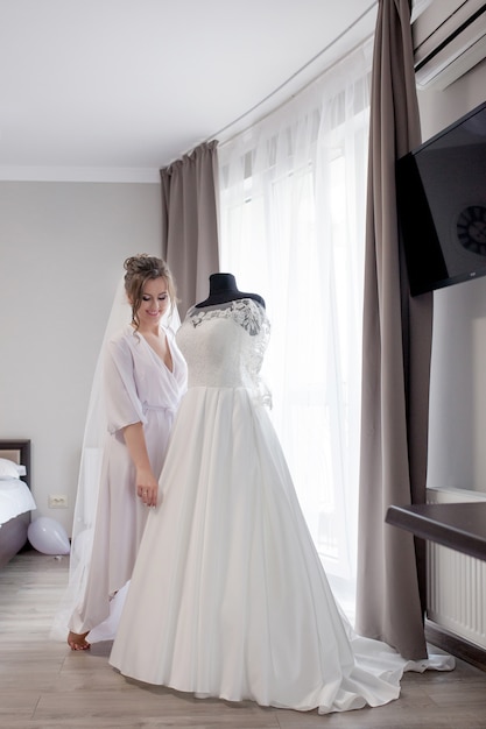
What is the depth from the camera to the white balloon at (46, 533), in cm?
522.3
